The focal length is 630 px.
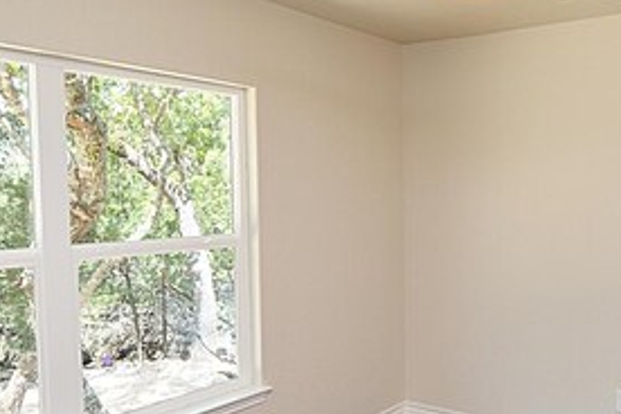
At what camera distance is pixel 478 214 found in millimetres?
3751

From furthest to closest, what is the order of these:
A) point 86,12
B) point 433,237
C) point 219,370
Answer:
point 433,237 → point 219,370 → point 86,12

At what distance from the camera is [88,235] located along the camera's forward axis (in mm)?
2789

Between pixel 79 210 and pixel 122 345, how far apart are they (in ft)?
1.96

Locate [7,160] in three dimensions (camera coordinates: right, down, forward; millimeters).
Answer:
(-1037, -153, 2590)

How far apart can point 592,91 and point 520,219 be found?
83 centimetres

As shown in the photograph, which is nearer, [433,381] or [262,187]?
[262,187]

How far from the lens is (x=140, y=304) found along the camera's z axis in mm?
2968

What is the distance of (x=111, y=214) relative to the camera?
2.87 metres

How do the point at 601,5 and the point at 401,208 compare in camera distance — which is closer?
the point at 601,5

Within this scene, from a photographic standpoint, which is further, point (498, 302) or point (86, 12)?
point (498, 302)

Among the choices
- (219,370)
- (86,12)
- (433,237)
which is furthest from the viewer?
(433,237)

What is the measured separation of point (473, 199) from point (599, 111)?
931 millimetres

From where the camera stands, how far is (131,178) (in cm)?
295

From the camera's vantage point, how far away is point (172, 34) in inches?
116

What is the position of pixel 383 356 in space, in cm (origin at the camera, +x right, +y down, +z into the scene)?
(48, 96, 399)

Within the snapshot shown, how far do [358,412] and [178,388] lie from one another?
1.22 meters

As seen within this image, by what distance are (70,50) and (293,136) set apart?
1.13 meters

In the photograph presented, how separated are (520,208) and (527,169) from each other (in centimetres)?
23

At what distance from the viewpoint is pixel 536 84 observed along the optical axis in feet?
11.3

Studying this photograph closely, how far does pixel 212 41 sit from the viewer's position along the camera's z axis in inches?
121

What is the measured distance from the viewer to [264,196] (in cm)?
330

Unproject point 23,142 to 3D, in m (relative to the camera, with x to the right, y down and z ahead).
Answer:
(-1.00, -0.22, 2.63)
